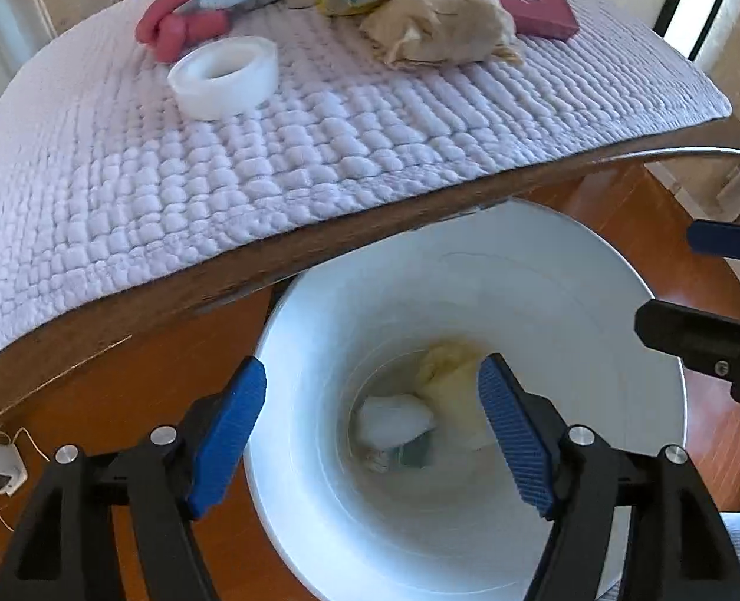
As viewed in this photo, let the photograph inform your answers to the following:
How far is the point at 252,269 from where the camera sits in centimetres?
10.7

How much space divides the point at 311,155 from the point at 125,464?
11.1 centimetres

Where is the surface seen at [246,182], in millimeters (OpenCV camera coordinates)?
(-42, -40, 114)

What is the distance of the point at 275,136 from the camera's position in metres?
0.12

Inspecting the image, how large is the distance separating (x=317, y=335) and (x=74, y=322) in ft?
0.47

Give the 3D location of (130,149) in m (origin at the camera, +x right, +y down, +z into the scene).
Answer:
(-0.104, -0.064, 0.122)

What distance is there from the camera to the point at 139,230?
10.6 cm

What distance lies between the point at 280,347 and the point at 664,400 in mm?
255

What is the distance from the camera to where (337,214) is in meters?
0.11

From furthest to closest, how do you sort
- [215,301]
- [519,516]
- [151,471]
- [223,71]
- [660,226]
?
[660,226], [519,516], [223,71], [215,301], [151,471]

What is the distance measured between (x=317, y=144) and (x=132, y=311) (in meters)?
0.09

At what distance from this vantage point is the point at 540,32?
0.538ft

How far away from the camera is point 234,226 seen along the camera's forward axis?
0.351ft

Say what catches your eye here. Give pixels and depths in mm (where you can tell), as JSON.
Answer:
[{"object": "white bin", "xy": [578, 316], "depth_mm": 249}, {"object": "white wad", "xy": [393, 418], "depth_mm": 360}, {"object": "yellowish crumpled paper", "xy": [449, 392], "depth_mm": 355}, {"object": "quilted lilac mat", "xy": [195, 167], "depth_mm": 117}, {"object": "crumpled beige paper", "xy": [437, 29], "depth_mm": 117}, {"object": "pink rope toy", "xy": [177, 24]}]

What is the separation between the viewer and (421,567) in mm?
206

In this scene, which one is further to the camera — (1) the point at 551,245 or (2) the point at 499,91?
(1) the point at 551,245

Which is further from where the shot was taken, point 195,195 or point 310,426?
point 310,426

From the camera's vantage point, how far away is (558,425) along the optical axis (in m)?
0.08
